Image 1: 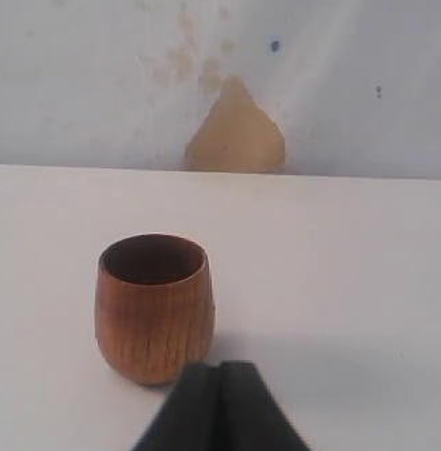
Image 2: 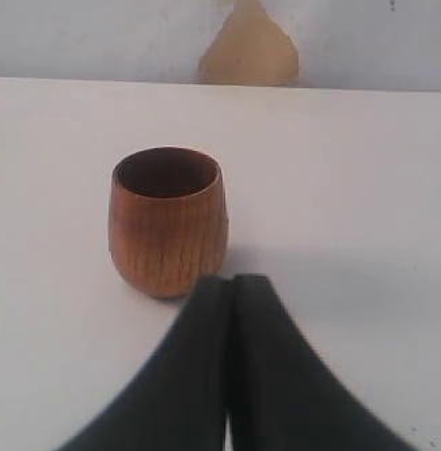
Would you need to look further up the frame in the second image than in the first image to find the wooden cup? yes
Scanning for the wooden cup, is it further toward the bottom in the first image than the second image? yes
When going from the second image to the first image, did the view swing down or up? up
